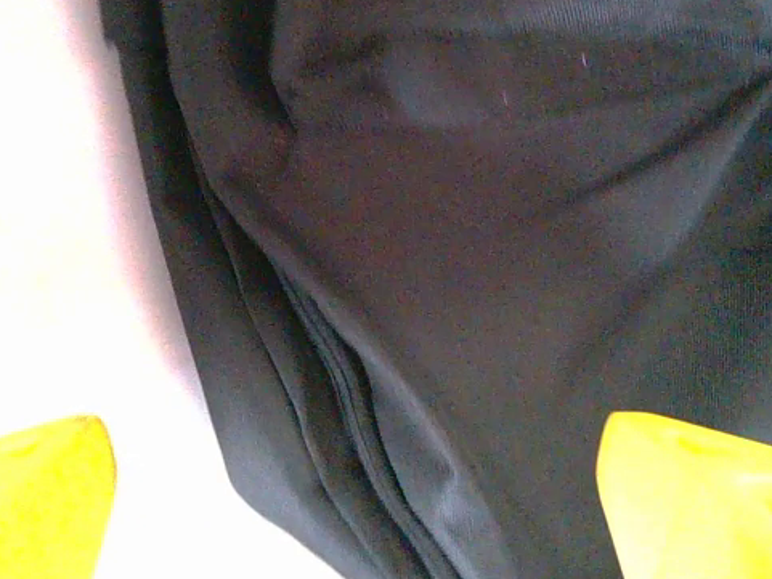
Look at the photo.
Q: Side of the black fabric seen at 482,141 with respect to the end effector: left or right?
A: Right
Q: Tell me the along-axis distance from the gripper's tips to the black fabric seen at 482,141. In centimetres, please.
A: Roughly 13.7 centimetres
